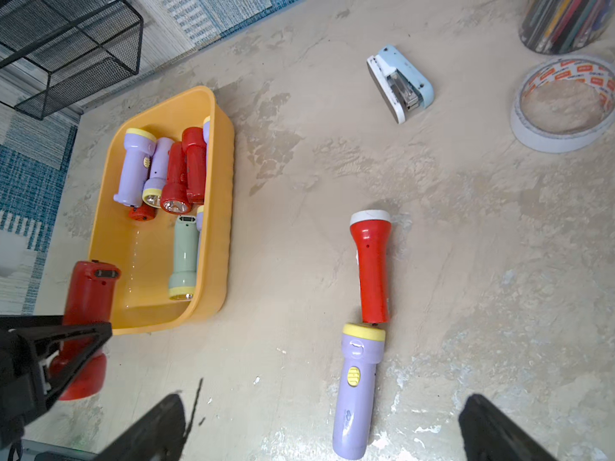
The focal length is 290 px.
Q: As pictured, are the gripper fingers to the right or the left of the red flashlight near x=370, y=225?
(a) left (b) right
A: (a) left
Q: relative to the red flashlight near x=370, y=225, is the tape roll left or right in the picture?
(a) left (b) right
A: (b) right
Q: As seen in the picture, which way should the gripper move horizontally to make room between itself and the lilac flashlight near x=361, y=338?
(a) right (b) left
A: (b) left
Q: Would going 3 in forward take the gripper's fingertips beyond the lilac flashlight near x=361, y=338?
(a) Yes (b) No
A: (b) No
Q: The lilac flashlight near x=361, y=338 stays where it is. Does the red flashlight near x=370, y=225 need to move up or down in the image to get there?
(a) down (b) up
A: (a) down
